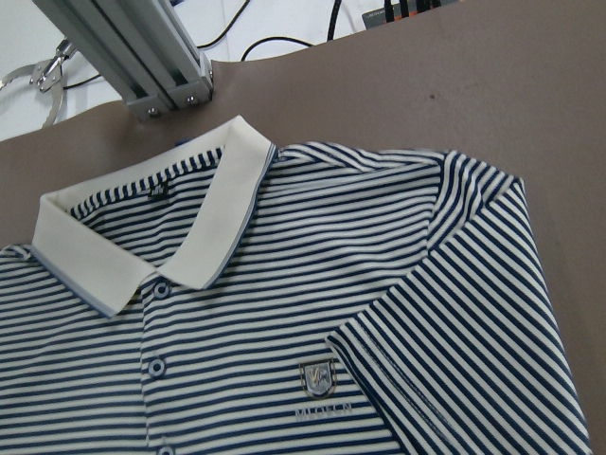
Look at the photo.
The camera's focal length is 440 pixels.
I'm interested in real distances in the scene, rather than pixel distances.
**Question:** I'm wondering how far the point at 304,80 is from the point at 401,309.
**Answer:** 18.9 cm

**Question:** The point at 550,278 is how far from the camera?
**Answer:** 24.7 cm

**Question:** Which one is closer up, the point at 304,80 or the point at 401,309?
**Answer:** the point at 401,309

**Question:** Is the separation between the point at 451,60 and the camera under 50 cm?
**Answer:** yes

**Question:** I need the actual distance from the point at 550,278 to the point at 269,265, not the on-screen one.
**Answer:** 16.5 cm

**Question:** The point at 367,411 — depth?
**Answer:** 23.7 cm

